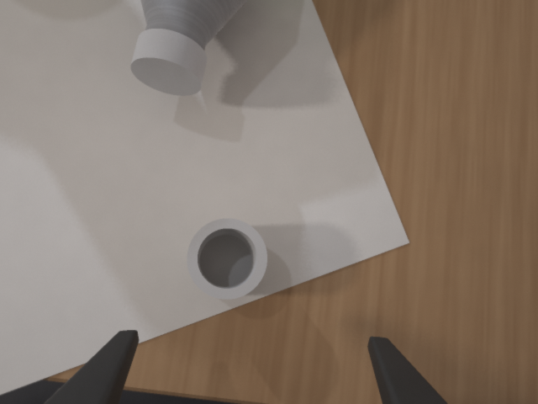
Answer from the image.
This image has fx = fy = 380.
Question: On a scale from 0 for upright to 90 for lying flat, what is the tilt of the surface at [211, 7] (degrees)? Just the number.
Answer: 34

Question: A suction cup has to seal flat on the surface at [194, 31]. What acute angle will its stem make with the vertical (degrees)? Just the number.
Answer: 43

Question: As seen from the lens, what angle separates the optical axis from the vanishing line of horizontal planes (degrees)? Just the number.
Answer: 77

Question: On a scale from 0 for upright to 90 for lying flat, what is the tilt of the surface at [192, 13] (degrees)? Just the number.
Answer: 52

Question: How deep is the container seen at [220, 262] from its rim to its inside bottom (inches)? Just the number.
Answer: 1.0

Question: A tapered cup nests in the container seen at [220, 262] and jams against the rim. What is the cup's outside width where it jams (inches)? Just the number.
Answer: 1.0

